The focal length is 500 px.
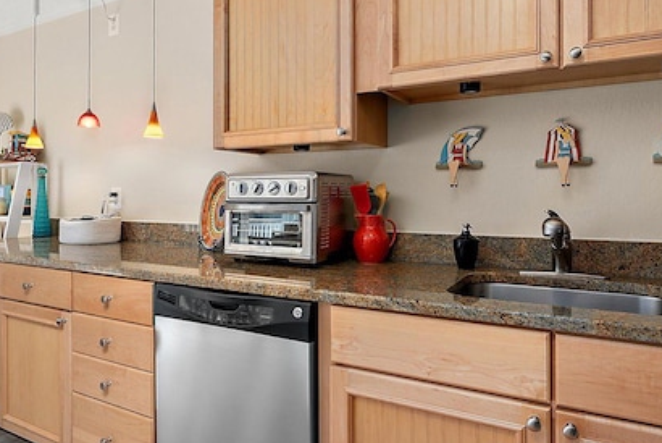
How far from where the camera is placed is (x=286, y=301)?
148cm

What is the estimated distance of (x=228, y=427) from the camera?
1609 mm

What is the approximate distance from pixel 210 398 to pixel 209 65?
1627 mm

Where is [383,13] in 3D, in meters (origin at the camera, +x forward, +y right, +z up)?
(1.64, 0.18, 0.70)

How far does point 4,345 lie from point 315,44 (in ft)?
6.13

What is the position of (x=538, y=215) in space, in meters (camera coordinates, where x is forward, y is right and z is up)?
(1.78, 0.72, 0.03)

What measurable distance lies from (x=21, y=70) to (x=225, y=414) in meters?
2.96

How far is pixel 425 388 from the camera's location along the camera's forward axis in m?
1.32

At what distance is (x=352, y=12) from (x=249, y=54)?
469mm

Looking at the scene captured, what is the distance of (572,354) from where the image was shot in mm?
1150

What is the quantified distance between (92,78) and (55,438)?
196cm

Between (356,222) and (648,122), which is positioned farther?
(356,222)

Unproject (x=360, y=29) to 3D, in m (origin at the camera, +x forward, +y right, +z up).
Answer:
(1.69, 0.10, 0.67)

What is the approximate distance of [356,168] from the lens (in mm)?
2108

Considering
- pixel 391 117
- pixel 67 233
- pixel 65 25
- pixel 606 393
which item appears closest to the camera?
pixel 606 393

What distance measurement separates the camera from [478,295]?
1708 millimetres

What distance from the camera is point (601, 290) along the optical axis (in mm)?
1578

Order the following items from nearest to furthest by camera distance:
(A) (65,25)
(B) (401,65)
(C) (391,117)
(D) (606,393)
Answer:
(D) (606,393) < (B) (401,65) < (C) (391,117) < (A) (65,25)

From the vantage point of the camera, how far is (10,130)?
3331mm

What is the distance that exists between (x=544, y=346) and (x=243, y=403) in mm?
894

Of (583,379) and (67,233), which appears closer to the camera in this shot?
(583,379)

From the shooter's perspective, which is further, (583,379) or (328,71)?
(328,71)

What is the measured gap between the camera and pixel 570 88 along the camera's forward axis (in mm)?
1698
